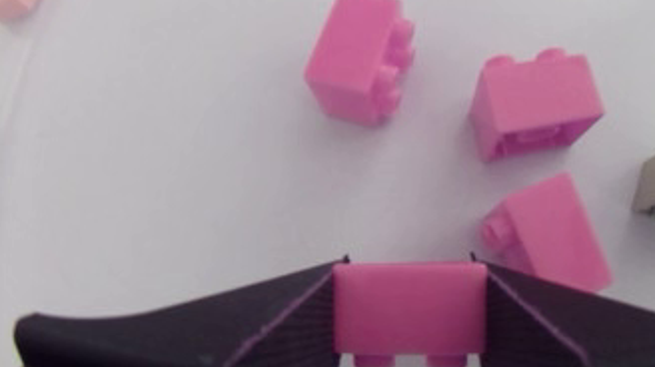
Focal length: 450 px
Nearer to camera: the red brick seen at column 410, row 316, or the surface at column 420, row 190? The red brick seen at column 410, row 316 is the nearer one.
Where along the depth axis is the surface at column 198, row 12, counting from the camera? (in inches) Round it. Approximately 7 in.
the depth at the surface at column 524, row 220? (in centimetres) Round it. Its depth is about 10 cm.
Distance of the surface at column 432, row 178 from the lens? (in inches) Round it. I'd say 5 in.
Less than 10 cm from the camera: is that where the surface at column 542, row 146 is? No.
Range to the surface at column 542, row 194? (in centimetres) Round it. Roughly 10 cm.
